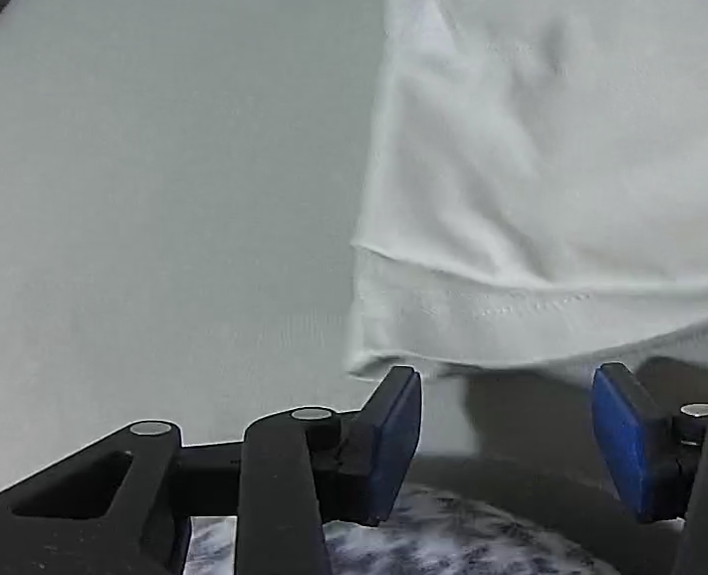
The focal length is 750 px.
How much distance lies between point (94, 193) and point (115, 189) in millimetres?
12

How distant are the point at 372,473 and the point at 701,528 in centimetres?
4.7

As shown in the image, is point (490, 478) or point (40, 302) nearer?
point (490, 478)

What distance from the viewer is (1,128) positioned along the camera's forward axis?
0.397 metres

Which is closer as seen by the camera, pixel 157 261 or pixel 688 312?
pixel 688 312

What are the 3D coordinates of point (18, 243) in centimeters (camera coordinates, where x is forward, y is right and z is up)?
(31.3, -15.3, 1.6)

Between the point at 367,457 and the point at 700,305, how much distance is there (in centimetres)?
11.9

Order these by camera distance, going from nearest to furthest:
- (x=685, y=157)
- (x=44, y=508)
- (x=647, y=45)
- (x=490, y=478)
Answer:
(x=44, y=508), (x=490, y=478), (x=685, y=157), (x=647, y=45)

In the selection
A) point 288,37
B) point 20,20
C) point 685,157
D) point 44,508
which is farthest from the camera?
point 20,20

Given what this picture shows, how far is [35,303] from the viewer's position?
0.282 metres

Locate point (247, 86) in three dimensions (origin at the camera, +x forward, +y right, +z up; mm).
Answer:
(332, -51, 91)

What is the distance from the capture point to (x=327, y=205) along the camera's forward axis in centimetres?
25.9

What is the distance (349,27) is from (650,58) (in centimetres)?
14.5

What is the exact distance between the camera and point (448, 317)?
20.7cm

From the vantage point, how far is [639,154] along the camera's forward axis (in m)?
0.226

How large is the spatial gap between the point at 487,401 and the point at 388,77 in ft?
0.522

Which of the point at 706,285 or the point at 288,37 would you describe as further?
the point at 288,37

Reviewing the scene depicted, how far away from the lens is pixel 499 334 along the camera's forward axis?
199 mm

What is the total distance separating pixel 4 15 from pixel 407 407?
1.853 feet

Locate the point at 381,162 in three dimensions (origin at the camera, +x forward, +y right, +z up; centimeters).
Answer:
(26.3, 1.0, 4.4)

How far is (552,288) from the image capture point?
0.201 metres

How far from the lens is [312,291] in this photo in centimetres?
23.7

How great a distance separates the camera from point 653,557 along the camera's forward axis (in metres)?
0.144
